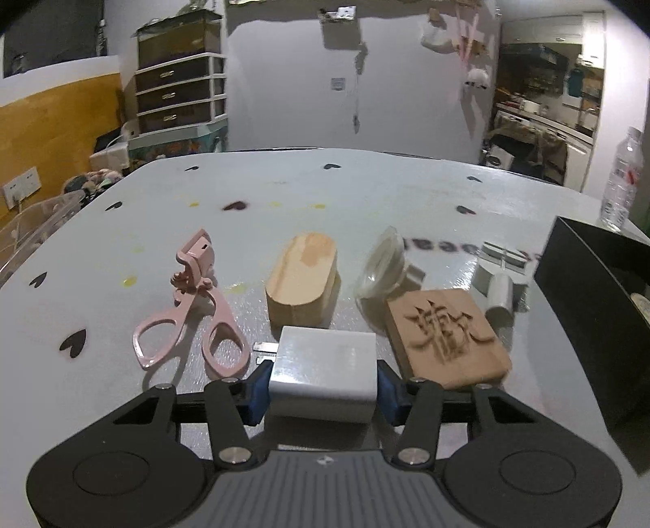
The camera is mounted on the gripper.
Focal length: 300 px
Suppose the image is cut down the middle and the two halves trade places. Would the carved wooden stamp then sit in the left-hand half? Yes
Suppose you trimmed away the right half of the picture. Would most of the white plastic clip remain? No
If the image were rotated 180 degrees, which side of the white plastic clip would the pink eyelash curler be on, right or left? Right
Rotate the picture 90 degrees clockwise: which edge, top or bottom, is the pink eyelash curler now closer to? Top
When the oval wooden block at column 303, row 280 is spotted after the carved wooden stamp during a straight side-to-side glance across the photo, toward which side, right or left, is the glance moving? Left
